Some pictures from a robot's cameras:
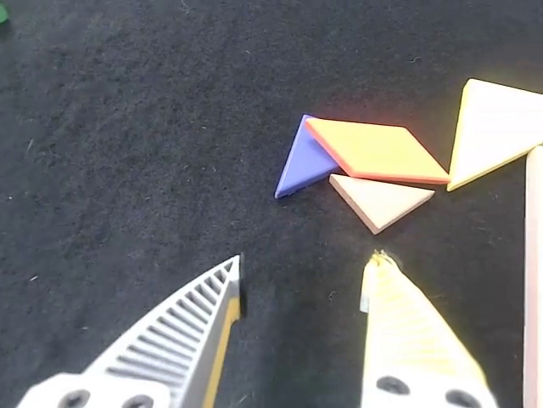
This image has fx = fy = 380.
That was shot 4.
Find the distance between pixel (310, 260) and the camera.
17.4 cm
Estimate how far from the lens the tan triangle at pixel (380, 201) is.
17.8 cm
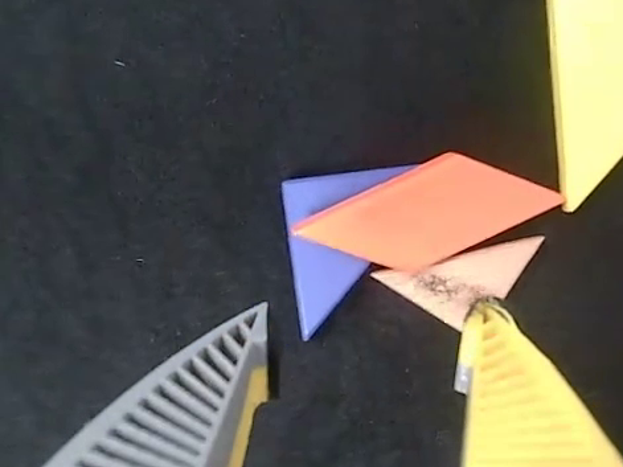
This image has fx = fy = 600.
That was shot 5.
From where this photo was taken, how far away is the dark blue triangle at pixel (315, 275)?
17.3 cm
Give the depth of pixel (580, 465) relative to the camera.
8.8 cm
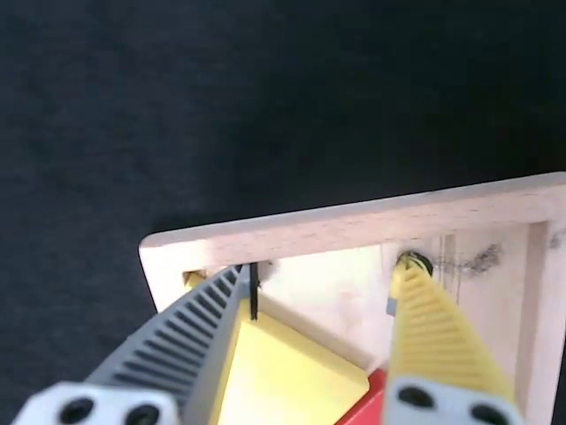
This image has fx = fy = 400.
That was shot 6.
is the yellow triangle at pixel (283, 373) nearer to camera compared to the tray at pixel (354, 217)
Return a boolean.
false
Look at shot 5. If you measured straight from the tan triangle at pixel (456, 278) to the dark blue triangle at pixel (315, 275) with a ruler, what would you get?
4.0 cm
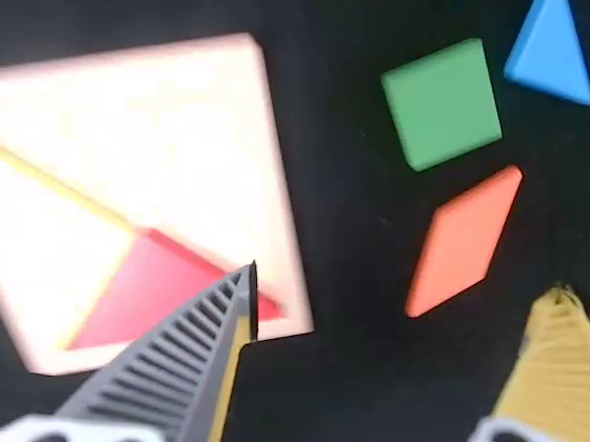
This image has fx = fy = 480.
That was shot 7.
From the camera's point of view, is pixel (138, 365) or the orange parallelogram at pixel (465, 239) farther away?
the orange parallelogram at pixel (465, 239)
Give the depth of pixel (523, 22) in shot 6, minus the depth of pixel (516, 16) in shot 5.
-6.8 cm
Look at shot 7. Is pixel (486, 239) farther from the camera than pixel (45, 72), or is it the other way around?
pixel (486, 239)
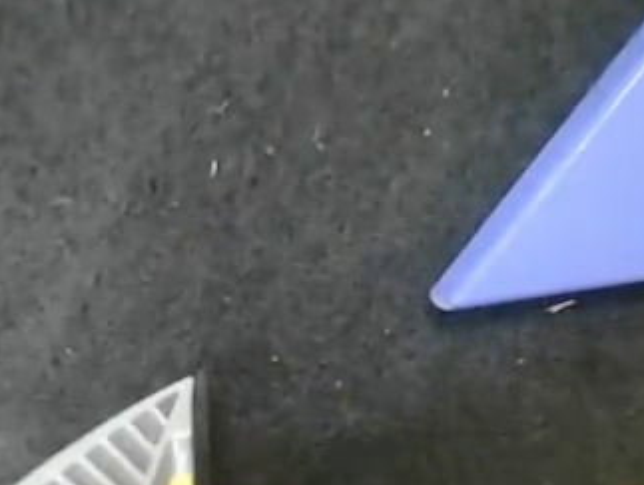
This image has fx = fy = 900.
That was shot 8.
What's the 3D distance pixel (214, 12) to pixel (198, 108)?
1.2 cm
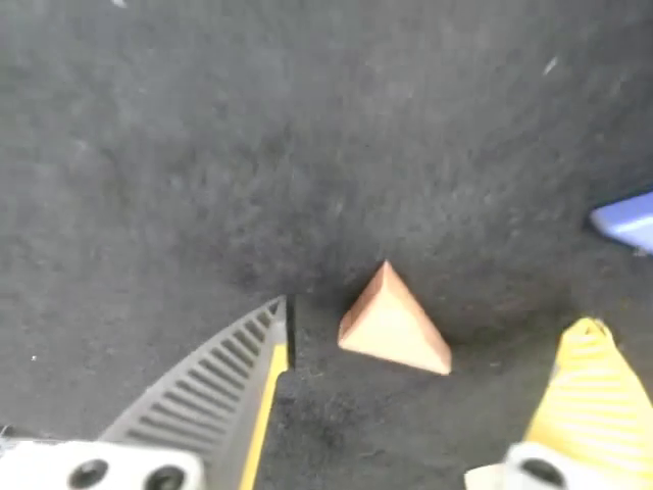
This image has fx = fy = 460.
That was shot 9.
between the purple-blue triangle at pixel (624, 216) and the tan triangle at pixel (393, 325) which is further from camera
the tan triangle
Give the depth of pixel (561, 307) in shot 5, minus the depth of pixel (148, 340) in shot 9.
2.9 cm
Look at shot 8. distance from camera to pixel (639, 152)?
11.1 cm
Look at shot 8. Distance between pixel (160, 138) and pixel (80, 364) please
3.2 cm
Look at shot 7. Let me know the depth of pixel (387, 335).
21.2 cm
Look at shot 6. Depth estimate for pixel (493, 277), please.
12.7 cm
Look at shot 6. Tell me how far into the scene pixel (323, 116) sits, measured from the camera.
11.0 cm
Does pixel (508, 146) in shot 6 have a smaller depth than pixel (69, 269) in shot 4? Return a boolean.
true
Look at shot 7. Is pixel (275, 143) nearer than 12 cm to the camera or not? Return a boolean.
false
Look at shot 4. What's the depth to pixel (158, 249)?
17.9 cm
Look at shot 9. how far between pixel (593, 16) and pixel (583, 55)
0.6 cm
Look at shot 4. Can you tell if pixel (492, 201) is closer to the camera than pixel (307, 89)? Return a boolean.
true
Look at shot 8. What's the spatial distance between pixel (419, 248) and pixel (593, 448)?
3.8 cm
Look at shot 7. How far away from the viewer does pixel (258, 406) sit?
22.6 cm
